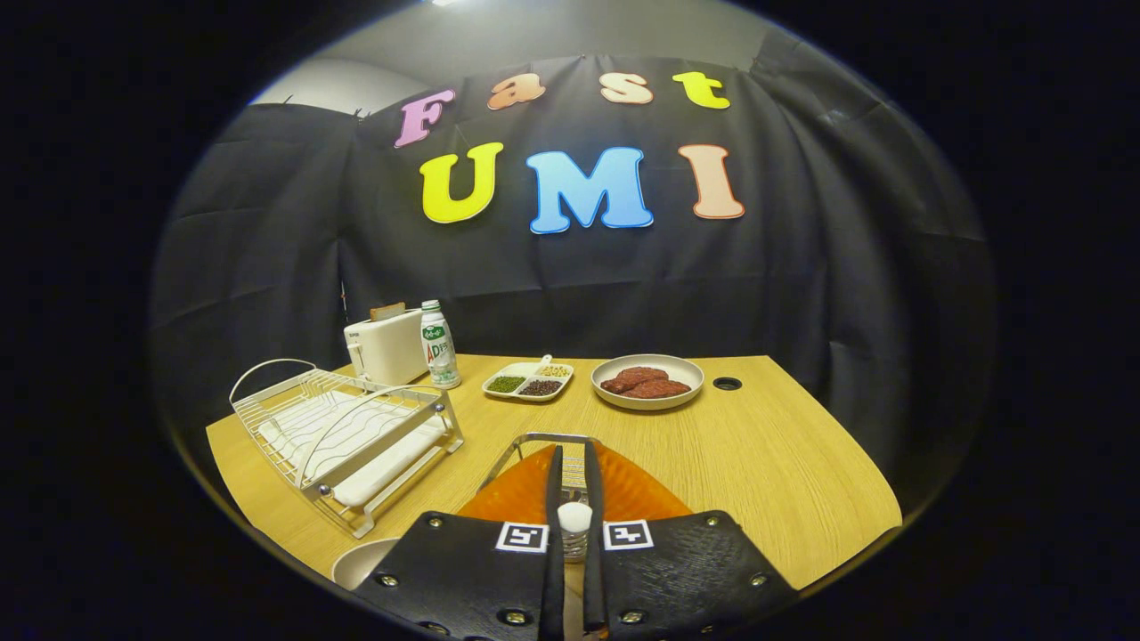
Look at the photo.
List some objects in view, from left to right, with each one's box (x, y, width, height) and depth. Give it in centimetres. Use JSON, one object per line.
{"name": "white toaster", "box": [344, 309, 84, 76], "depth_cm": 49.3}
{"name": "yellow letter U", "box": [419, 142, 85, 81], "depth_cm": 76.2}
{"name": "white bottle", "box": [420, 300, 41, 88], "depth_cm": 51.2}
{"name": "blue letter M", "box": [525, 147, 128, 87], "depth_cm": 71.9}
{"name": "white divided plate", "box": [591, 354, 113, 56], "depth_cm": 55.9}
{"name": "brown meat patty", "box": [600, 367, 68, 27], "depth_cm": 53.4}
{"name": "brown meat patty", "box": [621, 379, 70, 20], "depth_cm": 47.9}

